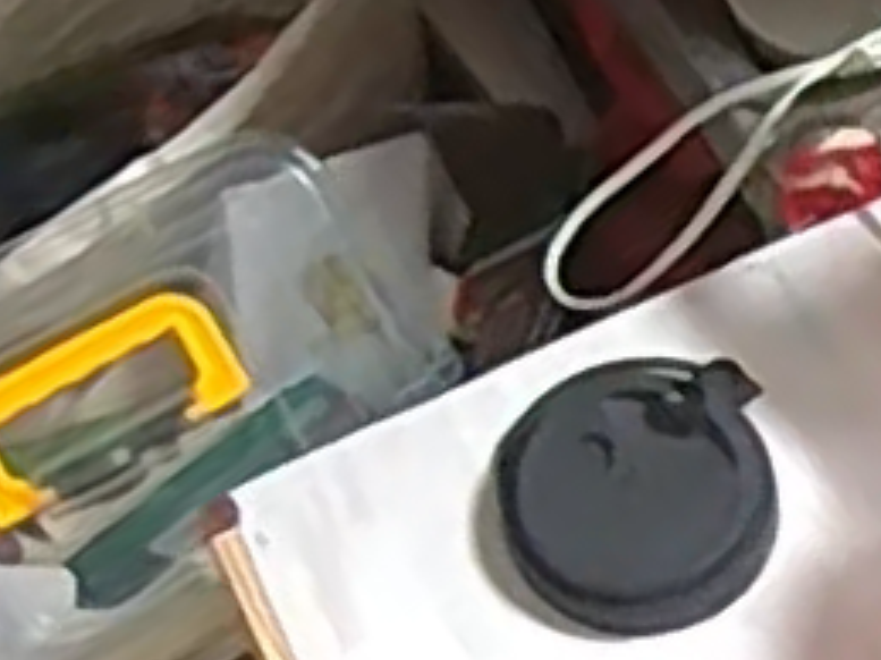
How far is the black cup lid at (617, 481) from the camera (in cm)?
63.8
